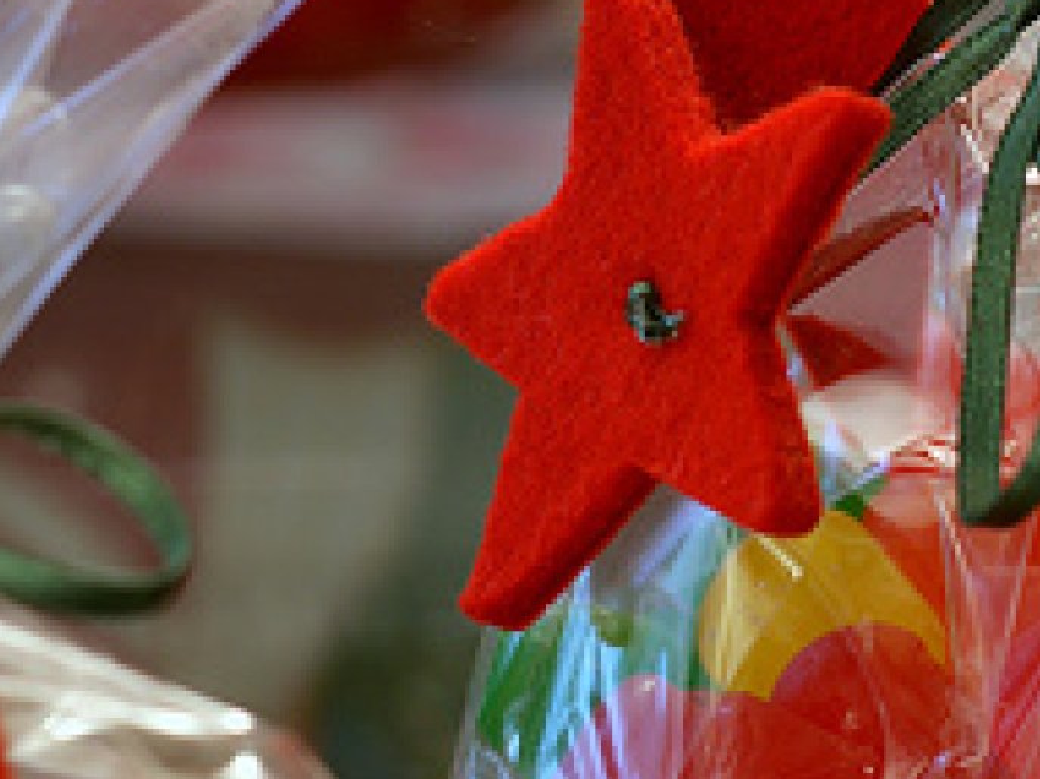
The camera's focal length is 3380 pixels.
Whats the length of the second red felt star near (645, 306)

About 5.0 centimeters.

